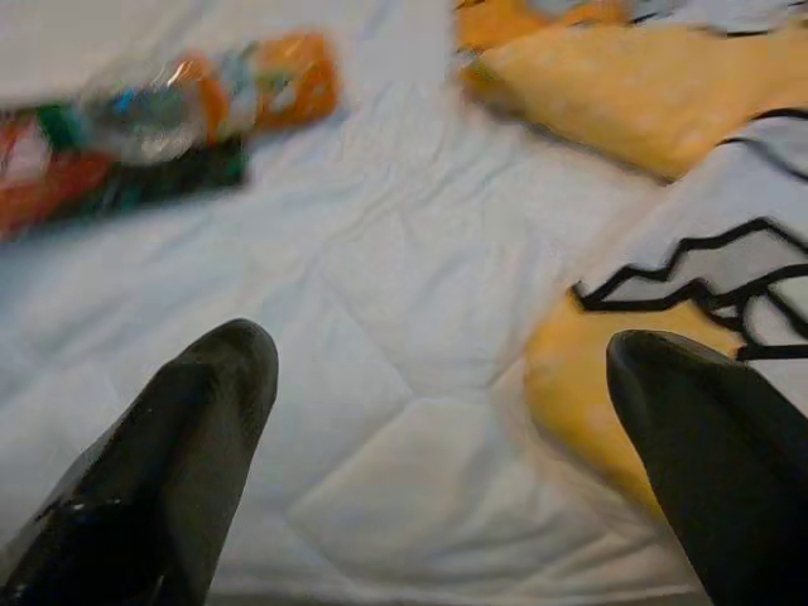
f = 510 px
- If you counted objects on each side of the photo's vertical midline, which side's count, right or left, would include the bottle @ (144, 112)? Answer in JSON.
- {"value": "left"}
- Would tapping the bottle @ (144, 112) from the right move it closer to the middle of the image? Answer in JSON.
- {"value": "no"}
